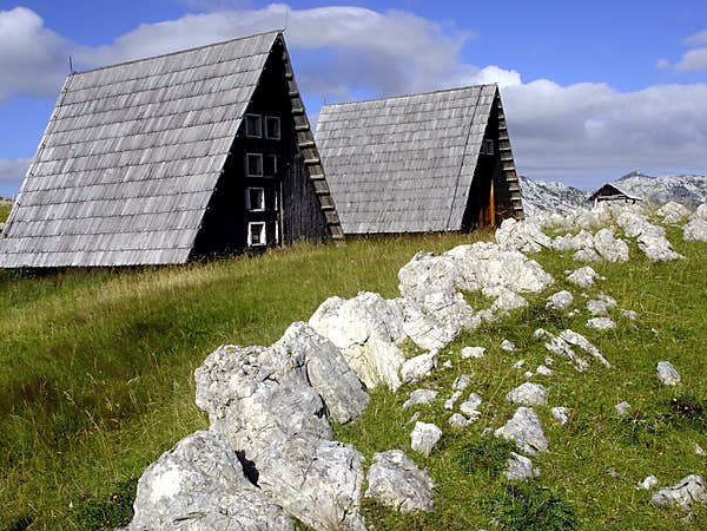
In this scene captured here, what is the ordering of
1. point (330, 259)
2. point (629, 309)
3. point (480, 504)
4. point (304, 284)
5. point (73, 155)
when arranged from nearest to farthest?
point (480, 504) → point (629, 309) → point (304, 284) → point (330, 259) → point (73, 155)

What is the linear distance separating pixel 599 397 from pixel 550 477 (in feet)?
4.40

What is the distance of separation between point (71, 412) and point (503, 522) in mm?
6232

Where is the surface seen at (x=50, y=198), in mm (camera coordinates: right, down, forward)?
(-8586, -1862, 21812)

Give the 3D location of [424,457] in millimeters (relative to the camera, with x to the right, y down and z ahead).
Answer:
(656, 1765, 6703)

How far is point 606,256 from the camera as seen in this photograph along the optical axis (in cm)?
1128

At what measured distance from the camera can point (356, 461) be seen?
254 inches

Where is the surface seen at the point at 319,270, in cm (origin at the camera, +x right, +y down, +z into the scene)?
(-68, 12, 1529)

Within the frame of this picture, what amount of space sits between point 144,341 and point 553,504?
25.0 ft

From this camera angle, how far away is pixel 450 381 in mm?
7861

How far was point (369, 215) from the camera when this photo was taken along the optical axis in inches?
1058

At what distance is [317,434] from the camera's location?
7118 mm

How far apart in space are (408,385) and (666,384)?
2.73 m

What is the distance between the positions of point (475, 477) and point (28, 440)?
18.8 feet

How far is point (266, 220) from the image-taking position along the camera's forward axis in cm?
2051

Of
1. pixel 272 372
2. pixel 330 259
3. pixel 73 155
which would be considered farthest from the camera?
pixel 73 155

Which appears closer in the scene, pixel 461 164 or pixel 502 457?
pixel 502 457

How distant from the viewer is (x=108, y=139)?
21.8 m

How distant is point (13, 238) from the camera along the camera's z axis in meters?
21.4

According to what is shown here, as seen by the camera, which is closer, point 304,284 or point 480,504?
point 480,504

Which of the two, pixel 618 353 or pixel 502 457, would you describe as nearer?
pixel 502 457

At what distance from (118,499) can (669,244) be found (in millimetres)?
8900

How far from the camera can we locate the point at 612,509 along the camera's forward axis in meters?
5.82
